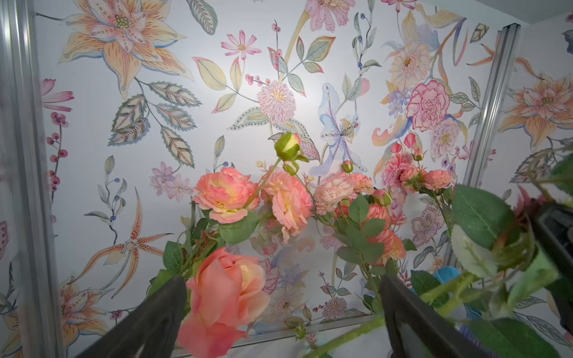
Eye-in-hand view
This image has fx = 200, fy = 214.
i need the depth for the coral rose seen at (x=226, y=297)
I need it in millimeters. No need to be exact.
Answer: 155mm
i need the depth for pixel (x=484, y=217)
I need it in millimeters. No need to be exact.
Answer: 121mm
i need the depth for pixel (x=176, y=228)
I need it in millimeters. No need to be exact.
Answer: 489mm
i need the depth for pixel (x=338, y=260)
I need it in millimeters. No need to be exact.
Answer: 642mm
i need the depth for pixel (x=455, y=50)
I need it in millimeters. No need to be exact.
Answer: 623mm
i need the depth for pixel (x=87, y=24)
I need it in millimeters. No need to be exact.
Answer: 379mm
